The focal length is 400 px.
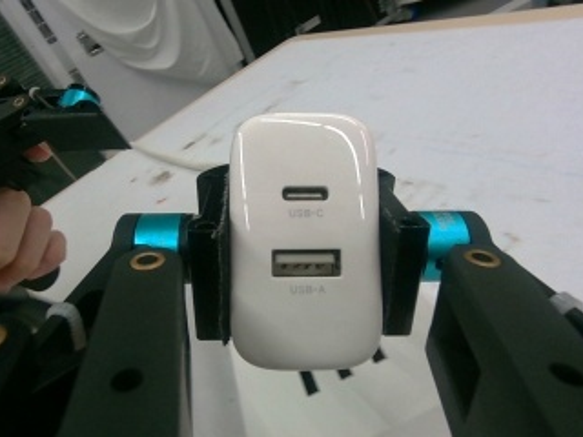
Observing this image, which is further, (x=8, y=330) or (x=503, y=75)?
(x=503, y=75)

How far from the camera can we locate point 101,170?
0.55m

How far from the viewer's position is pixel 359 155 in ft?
0.31

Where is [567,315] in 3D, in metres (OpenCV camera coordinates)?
(0.048, 0.017, 0.073)

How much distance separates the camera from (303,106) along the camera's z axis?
44.1 cm

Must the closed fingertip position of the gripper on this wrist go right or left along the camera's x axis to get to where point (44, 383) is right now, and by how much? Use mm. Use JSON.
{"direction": "left", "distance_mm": 37}

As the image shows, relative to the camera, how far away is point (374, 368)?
14.9 cm

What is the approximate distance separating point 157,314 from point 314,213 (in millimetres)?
44

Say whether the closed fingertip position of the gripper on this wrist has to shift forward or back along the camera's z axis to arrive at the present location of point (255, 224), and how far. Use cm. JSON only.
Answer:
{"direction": "back", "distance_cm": 2.1}

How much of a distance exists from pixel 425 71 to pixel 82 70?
164.3 cm

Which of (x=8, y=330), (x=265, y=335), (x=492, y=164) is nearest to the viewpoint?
(x=8, y=330)

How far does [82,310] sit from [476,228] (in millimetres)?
85

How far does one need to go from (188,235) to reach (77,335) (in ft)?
0.09

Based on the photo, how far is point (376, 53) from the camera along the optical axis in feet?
1.56

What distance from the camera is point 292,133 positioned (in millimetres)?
93

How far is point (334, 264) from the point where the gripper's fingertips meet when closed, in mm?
23

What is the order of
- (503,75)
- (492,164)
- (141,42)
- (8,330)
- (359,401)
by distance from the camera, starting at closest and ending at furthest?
(8,330) < (359,401) < (492,164) < (503,75) < (141,42)

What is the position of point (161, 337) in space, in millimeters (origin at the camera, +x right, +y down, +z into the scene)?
(-19, 17, 56)

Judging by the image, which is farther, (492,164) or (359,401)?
(492,164)

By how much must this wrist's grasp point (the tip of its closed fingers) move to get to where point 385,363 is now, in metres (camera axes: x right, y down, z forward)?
(0.034, 0.047, 0.036)

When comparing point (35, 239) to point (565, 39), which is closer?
point (35, 239)

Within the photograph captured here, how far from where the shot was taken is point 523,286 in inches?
2.79

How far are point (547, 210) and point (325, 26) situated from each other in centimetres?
179.4

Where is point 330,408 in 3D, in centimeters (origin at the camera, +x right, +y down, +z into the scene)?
(1.4, 6.8, 14.3)

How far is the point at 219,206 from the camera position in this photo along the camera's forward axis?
0.09 metres

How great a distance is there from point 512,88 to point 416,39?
185mm

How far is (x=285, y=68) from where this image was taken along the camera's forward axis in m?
0.57
